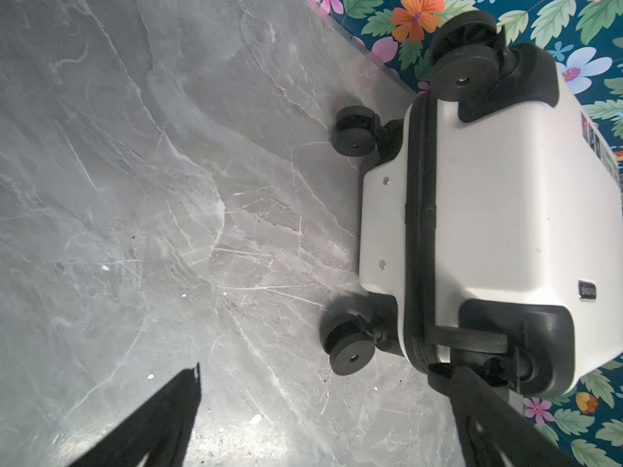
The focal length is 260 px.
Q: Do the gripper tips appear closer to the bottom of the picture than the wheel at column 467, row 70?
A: yes
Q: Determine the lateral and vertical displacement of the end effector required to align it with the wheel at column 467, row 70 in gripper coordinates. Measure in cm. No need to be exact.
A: right by 12 cm and up by 11 cm
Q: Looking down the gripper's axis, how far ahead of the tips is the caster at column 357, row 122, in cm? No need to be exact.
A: 33 cm
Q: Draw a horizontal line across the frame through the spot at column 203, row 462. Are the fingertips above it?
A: yes
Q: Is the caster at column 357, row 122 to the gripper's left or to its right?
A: right
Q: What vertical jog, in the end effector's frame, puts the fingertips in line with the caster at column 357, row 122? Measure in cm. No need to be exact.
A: up by 6 cm
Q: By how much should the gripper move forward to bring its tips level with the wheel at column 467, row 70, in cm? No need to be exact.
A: 20 cm
